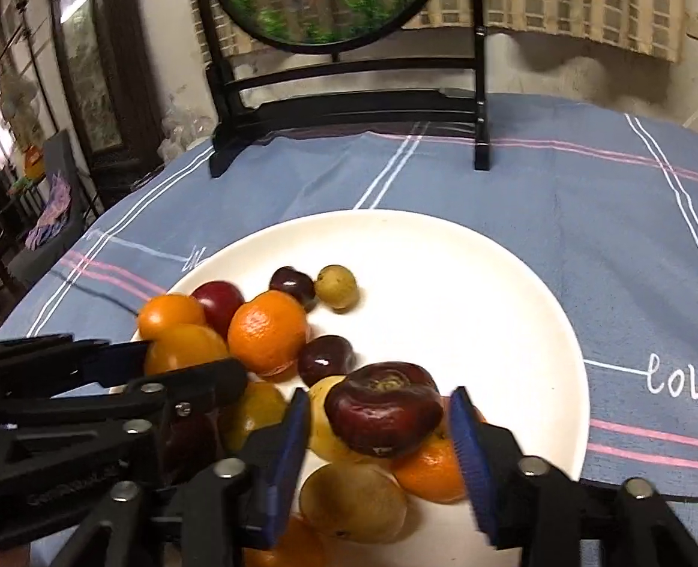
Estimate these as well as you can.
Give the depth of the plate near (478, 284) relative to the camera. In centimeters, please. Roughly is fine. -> Approx. 21 centimeters.
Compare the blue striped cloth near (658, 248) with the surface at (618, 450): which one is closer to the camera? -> The surface at (618, 450).
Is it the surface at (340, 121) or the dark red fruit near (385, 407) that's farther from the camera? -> The surface at (340, 121).
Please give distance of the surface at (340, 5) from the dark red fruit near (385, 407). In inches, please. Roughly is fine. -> Approx. 17 inches.
